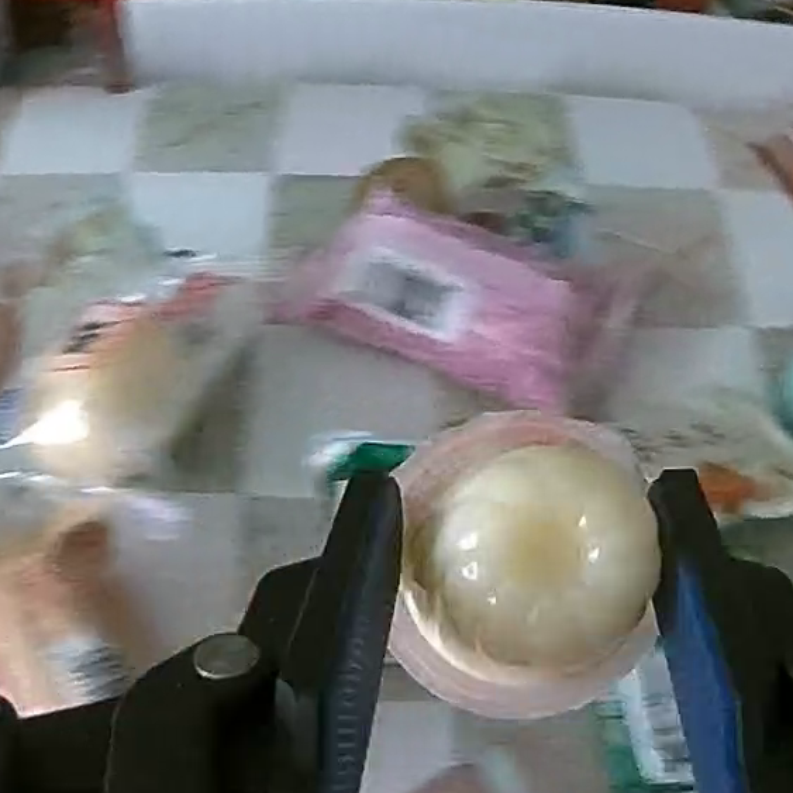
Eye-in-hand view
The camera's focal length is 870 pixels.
To pick up the pink packet at <444, 293>, how wide is it across? (Unit: centimetres) Reply in plain English. Answer: Approximately 4.9 centimetres.
Measure the pink packet at <444, 293> to the pale round bun at <537, 568>, straight line. (Unit: centimetres) Reply in plain English. Answer: 17.5 centimetres
Okay, and how long is the pink packet at <444, 293>? (Unit: centimetres) Reply in plain English. Answer: It's about 11.1 centimetres long.
